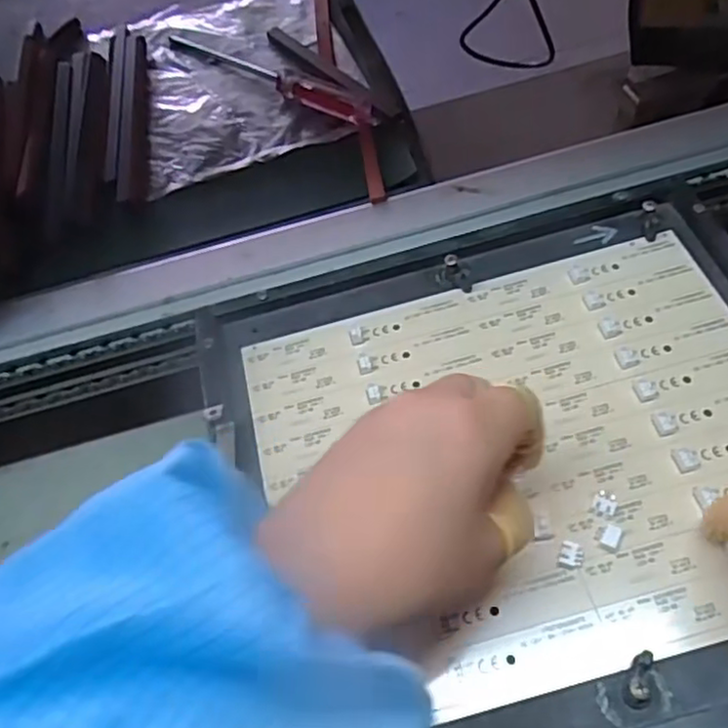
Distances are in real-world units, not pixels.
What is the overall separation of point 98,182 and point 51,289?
0.086m

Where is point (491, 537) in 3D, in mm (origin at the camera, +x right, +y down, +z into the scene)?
(44, 60, 228)

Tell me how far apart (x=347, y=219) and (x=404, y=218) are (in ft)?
0.119

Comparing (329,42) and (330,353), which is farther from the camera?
(329,42)

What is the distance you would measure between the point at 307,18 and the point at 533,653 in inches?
20.31

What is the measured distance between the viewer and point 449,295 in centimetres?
38.4

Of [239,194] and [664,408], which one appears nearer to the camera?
[664,408]

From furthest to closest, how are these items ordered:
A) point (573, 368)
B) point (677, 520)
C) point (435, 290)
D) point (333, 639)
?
point (435, 290), point (573, 368), point (677, 520), point (333, 639)

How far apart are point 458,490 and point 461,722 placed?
0.373ft

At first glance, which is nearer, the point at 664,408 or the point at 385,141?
the point at 664,408

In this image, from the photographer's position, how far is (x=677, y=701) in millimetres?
261

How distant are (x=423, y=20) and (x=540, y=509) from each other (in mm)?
1857

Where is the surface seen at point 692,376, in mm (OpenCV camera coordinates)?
(167, 6, 335)

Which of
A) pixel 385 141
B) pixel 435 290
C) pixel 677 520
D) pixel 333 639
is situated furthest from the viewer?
pixel 385 141

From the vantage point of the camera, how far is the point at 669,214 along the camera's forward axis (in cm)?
38.9

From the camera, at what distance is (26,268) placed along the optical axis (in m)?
0.421

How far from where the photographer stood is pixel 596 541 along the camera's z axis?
29.7 centimetres

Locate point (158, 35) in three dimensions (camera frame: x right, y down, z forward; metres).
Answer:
(-0.176, -0.282, 0.567)

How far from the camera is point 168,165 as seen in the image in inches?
18.49

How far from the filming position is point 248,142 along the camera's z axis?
47.5cm

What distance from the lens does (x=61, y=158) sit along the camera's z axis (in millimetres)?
467

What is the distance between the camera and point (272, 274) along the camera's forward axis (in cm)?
40.1

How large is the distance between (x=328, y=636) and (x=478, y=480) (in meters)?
0.077
